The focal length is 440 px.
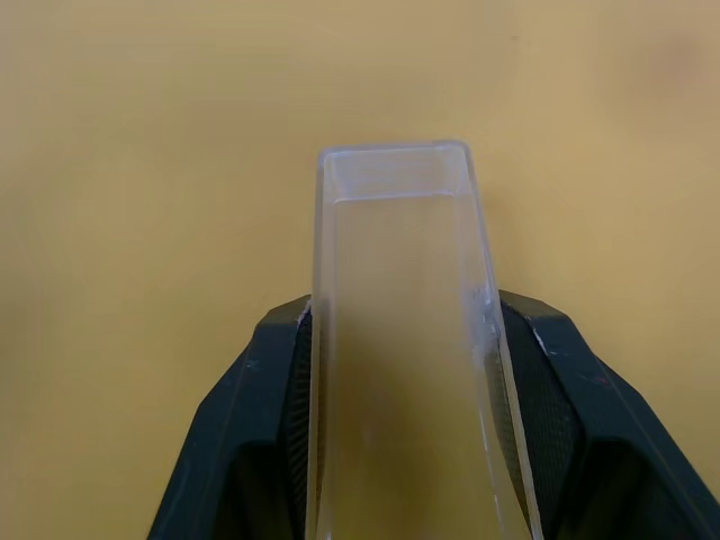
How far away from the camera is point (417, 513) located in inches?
3.04

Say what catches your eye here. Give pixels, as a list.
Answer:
- clear cover (402, 339)

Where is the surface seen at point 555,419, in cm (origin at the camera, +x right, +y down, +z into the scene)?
(2.8, 2.1, 6.3)

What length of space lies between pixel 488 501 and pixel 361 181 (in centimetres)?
7.6

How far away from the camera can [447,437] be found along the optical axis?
0.09m

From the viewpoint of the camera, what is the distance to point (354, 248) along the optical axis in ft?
0.36

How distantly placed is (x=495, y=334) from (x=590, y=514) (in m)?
0.03

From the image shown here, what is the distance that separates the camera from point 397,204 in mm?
113

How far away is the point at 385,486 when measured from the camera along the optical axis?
80mm

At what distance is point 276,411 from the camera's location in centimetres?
6.1

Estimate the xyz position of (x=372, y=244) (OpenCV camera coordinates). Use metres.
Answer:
(0.003, -0.006, 0.108)

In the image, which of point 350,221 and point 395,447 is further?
point 350,221

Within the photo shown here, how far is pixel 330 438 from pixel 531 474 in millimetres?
37

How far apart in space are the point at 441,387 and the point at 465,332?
0.53 inches

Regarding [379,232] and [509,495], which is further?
[379,232]

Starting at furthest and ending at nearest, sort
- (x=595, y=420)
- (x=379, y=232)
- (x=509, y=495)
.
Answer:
(x=379, y=232)
(x=509, y=495)
(x=595, y=420)

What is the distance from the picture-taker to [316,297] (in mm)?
99

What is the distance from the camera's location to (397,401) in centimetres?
9.0
